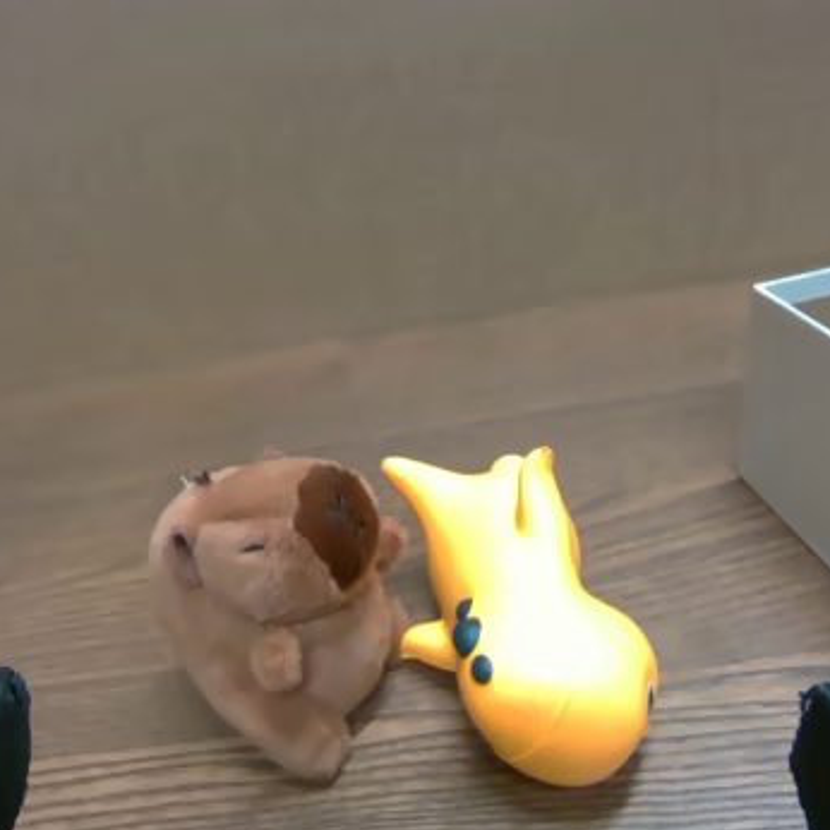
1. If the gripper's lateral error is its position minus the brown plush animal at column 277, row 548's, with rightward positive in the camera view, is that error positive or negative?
positive
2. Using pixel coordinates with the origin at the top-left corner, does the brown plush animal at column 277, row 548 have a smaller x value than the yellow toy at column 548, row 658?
yes
